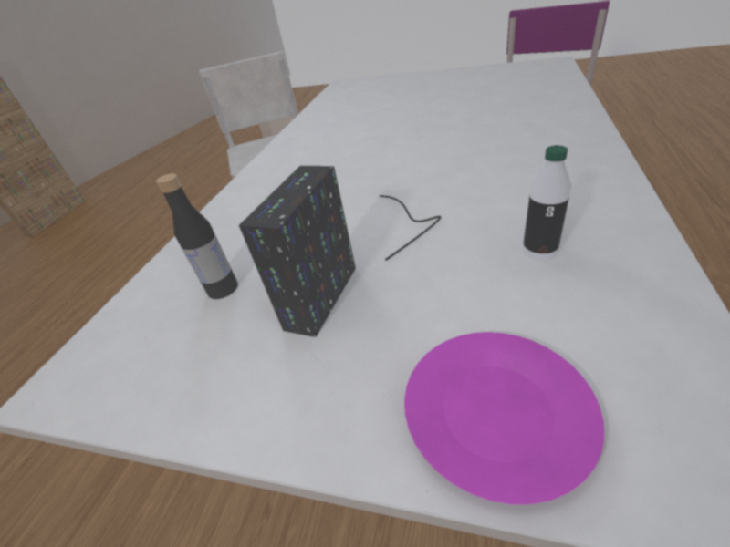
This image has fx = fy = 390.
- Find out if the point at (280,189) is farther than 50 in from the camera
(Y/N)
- N
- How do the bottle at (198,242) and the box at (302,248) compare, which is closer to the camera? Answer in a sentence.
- Comparing the bottle at (198,242) and the box at (302,248), the smaller distance from the camera belongs to the box.
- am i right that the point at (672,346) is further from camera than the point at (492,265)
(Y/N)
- N
